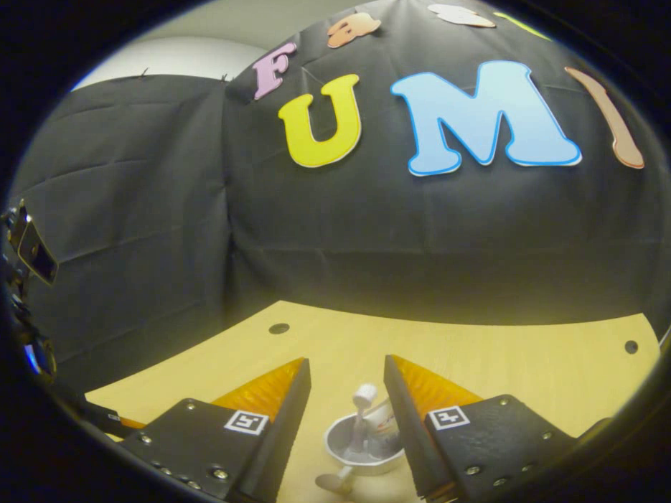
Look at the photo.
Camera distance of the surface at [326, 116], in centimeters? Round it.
55 centimetres
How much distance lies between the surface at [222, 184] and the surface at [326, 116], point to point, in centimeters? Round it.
54 centimetres
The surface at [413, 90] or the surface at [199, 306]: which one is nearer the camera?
the surface at [413, 90]
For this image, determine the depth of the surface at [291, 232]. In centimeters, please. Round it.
68 centimetres
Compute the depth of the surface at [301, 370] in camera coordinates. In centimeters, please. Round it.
12 centimetres
